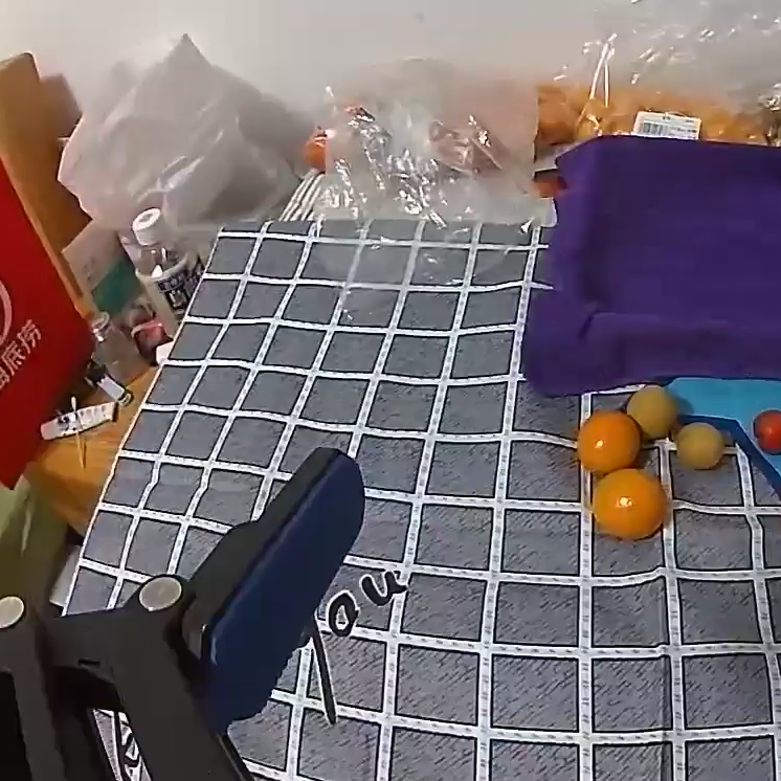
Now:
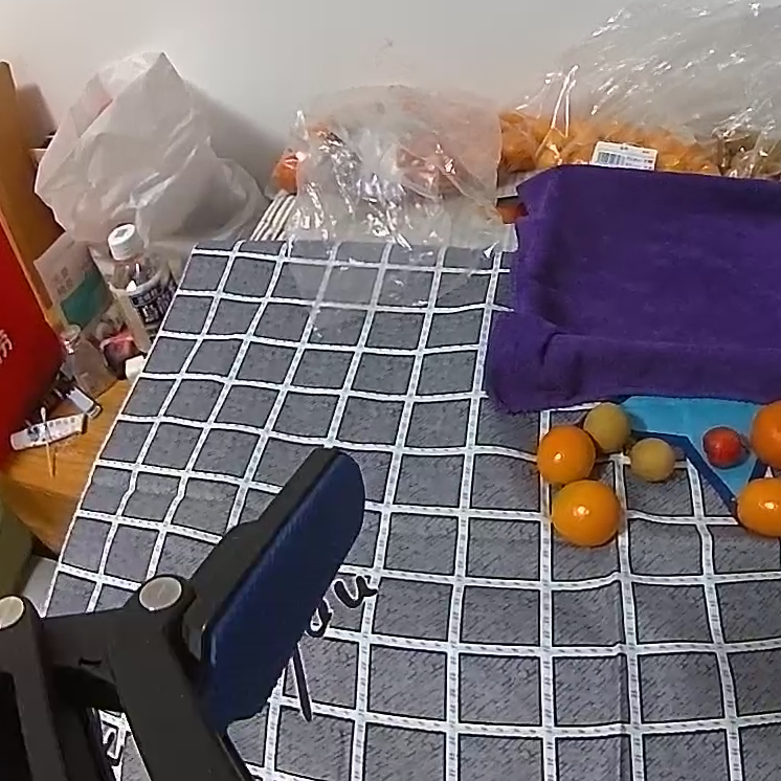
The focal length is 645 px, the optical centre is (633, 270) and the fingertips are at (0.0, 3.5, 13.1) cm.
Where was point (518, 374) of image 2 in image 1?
[558, 355]
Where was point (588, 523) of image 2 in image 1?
[631, 514]
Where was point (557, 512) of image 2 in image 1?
[598, 502]
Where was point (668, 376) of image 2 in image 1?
[717, 356]
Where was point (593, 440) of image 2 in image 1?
[637, 425]
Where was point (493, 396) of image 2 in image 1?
[531, 379]
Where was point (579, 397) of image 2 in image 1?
[622, 379]
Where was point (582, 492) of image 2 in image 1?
[625, 481]
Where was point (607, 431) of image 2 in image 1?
[652, 416]
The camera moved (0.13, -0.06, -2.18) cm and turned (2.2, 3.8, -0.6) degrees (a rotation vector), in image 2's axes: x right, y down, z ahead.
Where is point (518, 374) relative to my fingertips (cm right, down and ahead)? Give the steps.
Match in image 1: (558, 355)
Lens distortion: small
Corrected for the turn = (558, 355) rotated by (-2.2, -3.8, 0.6) degrees = (513, 380)
Parallax in y = 380 - 374 = 6 px, too small to triangulate
Depth by eye ≈ 35.9 cm
Right of the camera = (x - centre x) × depth / focal length = (518 - 633) × 35.9 / 645 = -6.4 cm
Down from the camera = (y - centre y) × depth / focal length = (374 - 270) × 35.9 / 645 = 5.8 cm
Offset = (right, down, depth) - fingertips = (-6.4, 5.8, 35.9) - (0.0, 3.5, 13.1) = (-6.4, 2.3, 22.8) cm
Between the fingers? no
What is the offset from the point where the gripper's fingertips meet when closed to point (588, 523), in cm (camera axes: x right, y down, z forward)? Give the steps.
Match in image 1: (631, 514)
Lens distortion: too large to triangulate
Depth by eye ≈ 29.8 cm
Right of the camera ≈ -2.2 cm
Down from the camera ≈ 12.4 cm
Offset = (right, down, depth) - fingertips = (-2.2, 12.4, 29.8) - (0.0, 3.5, 13.1) = (-2.2, 8.9, 16.7) cm
Between the fingers? no
